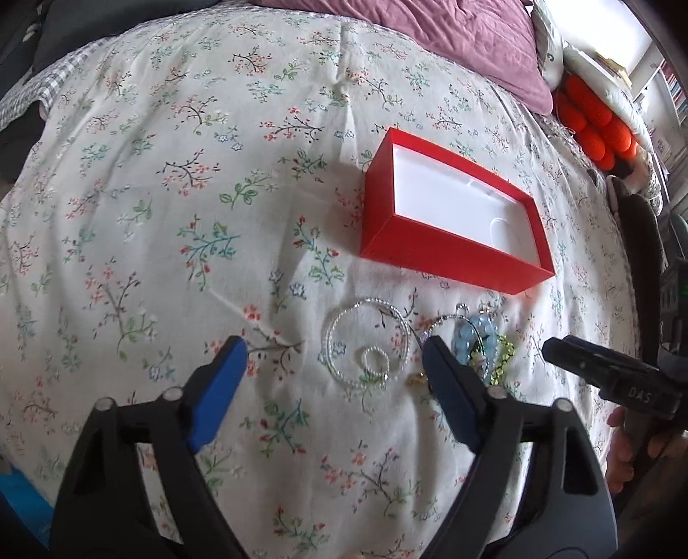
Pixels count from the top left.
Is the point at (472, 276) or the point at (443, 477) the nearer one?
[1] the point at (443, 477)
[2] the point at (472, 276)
1
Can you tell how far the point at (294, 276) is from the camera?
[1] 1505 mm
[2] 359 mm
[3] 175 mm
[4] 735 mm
3
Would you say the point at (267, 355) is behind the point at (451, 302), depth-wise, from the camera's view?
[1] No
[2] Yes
1
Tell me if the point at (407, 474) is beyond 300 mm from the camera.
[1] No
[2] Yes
1
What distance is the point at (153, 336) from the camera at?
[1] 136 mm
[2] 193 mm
1
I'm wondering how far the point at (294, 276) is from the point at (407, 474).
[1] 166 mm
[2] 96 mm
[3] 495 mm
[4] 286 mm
1
